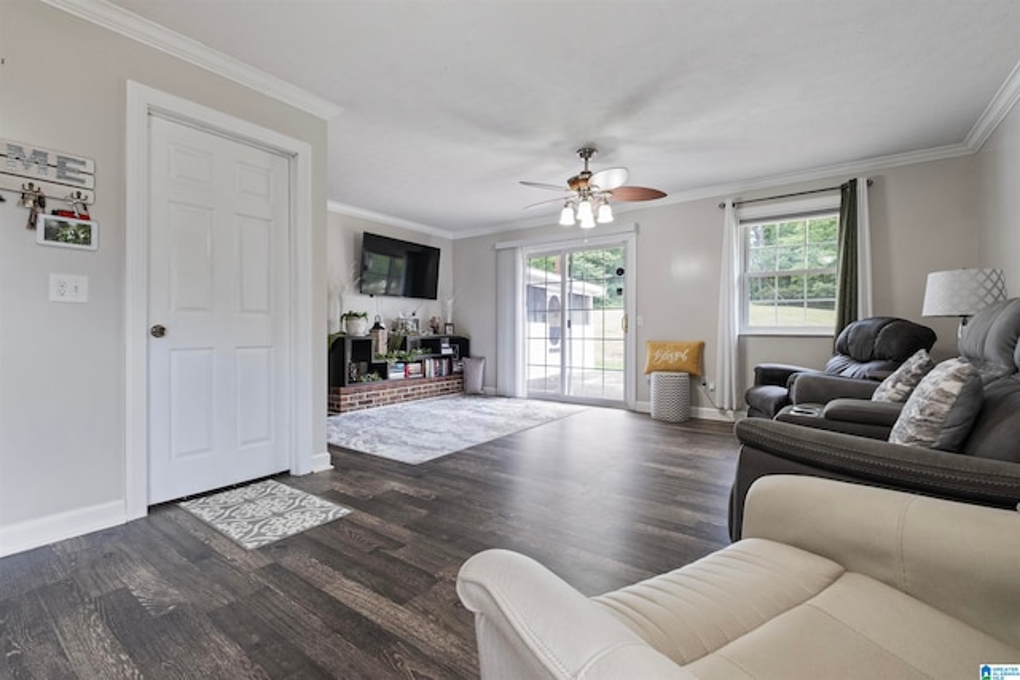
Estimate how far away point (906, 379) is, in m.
2.20
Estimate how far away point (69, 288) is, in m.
2.05
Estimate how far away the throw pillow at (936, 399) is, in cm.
142.2
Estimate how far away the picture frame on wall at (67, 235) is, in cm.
203.9
